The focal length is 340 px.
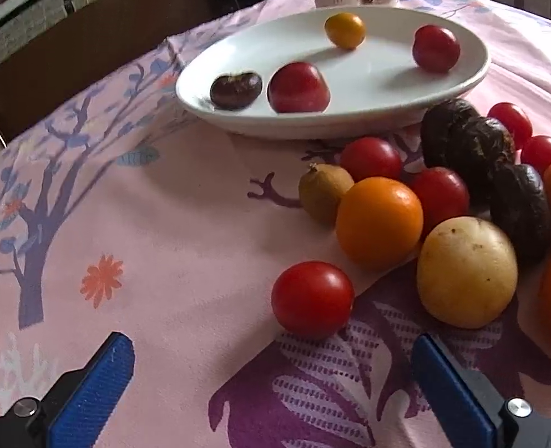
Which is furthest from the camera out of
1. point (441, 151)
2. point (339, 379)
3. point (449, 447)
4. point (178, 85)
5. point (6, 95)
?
point (6, 95)

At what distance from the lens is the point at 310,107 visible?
20.1cm

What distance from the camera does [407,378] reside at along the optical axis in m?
0.110

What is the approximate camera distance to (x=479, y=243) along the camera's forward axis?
0.343 ft

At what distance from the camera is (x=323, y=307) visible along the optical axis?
4.57 inches

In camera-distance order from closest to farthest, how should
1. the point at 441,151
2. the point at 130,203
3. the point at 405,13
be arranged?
the point at 441,151 → the point at 130,203 → the point at 405,13

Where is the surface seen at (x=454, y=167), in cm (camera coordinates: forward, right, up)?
(14.2, 8.3, 2.7)

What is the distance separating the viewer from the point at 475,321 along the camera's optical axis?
0.104 m

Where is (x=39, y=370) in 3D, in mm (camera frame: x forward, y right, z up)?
(144, -133, -80)

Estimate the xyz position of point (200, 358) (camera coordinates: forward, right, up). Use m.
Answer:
(0.135, -0.032, -0.057)

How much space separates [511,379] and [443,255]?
58 millimetres

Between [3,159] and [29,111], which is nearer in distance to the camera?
[3,159]

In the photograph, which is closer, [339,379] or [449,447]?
[449,447]

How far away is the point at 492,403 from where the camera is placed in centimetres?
6.4

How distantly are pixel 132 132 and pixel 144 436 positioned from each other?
268 millimetres

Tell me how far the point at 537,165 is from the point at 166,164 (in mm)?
238

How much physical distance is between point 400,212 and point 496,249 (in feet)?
0.131

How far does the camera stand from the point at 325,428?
10.6 centimetres

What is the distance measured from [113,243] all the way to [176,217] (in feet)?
0.148

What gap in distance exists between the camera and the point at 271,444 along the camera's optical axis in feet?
0.346

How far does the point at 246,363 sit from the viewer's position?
13.0 centimetres

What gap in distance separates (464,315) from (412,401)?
0.118 ft

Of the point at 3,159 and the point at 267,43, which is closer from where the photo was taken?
the point at 267,43
